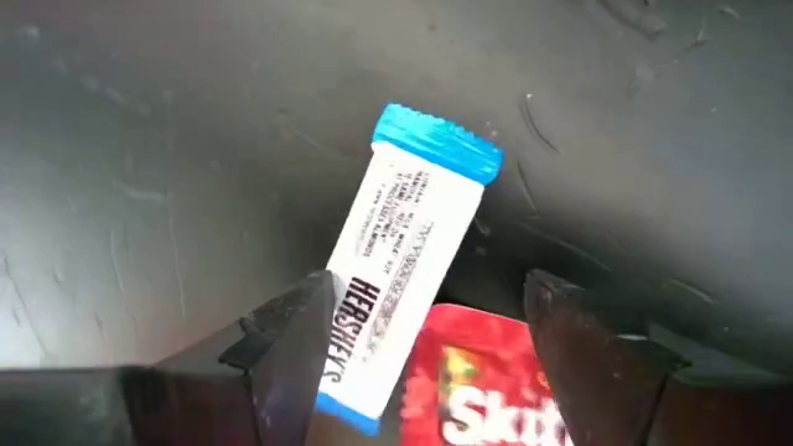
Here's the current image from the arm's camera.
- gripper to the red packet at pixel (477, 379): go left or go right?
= right
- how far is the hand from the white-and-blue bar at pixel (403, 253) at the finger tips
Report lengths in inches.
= 0.6
